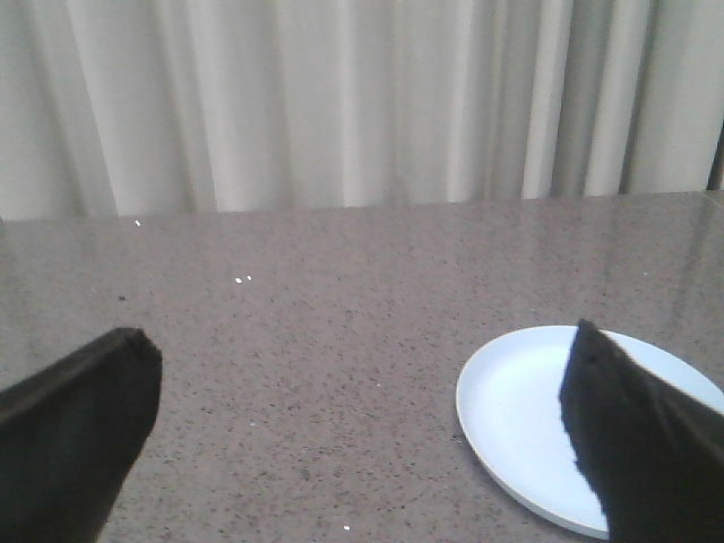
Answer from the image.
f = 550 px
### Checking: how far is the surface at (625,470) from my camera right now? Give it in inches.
3.2 inches

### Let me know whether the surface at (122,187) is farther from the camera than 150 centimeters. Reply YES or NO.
NO

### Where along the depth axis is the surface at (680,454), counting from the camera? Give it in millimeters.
70 millimeters

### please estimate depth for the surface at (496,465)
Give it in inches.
14.0 inches

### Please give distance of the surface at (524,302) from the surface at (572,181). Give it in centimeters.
30.5 centimeters

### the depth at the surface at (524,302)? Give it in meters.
0.525 meters

